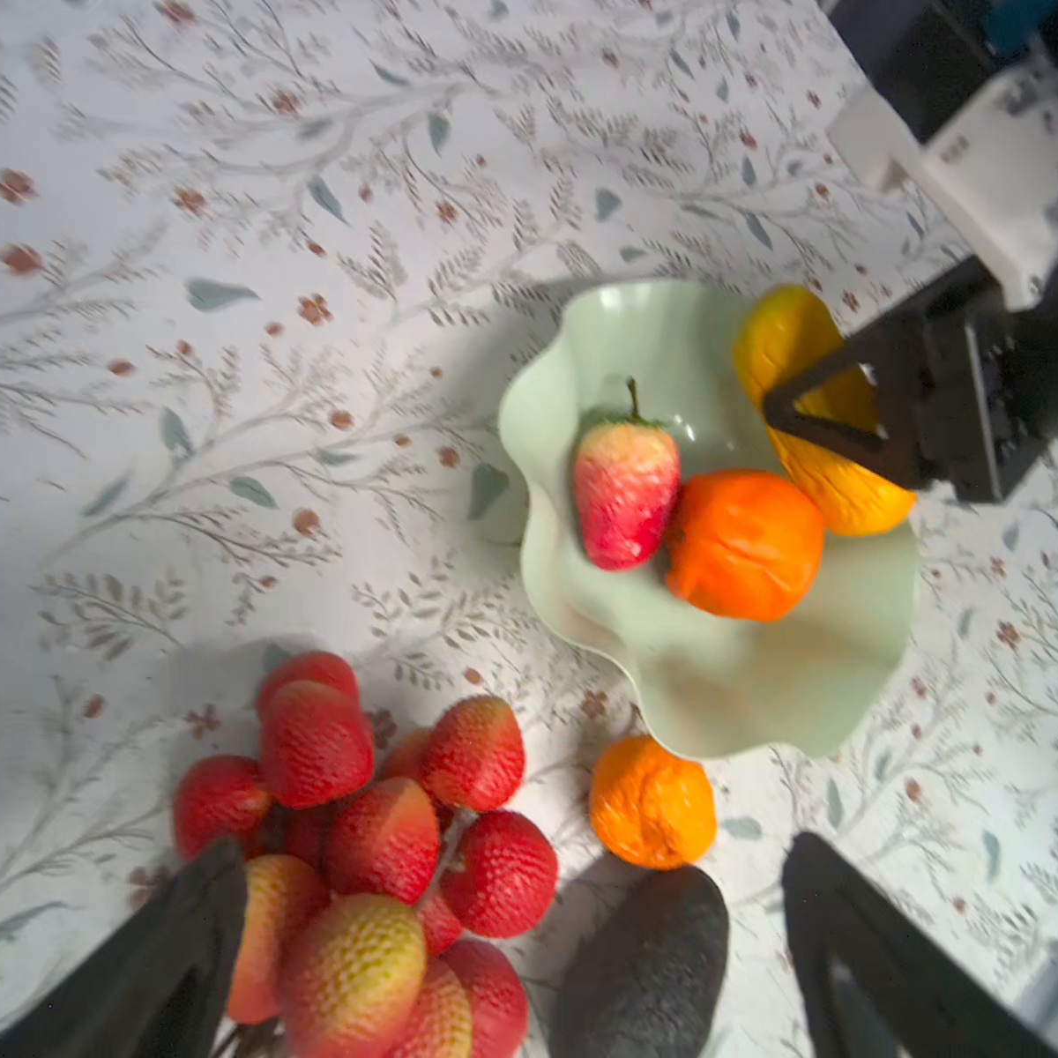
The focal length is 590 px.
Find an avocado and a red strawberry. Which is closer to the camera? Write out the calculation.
Avocado: pixel (644, 975), depth ≈ 21.6 cm
Red strawberry: pixel (503, 872), depth ≈ 19.1 cm
Comparison: 19.1 < 21.6
Closer: red strawberry
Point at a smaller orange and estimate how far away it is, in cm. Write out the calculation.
Location: (650, 795)
Endpoints: (623, 859), (679, 758)
Apparent size = √((679 − 623)² + (859 − 758)²) = 115 px
Physical size ≈ 4.9 cm
Depth = focal length × physical size ÷ apparent size = 590 × 4.9 ÷ 115 = 25.1 cm
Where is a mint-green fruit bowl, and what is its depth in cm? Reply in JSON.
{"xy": [738, 685], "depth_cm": 28.8}
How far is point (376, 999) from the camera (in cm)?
14.4
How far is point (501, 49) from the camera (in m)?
0.419
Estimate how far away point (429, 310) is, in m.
0.332
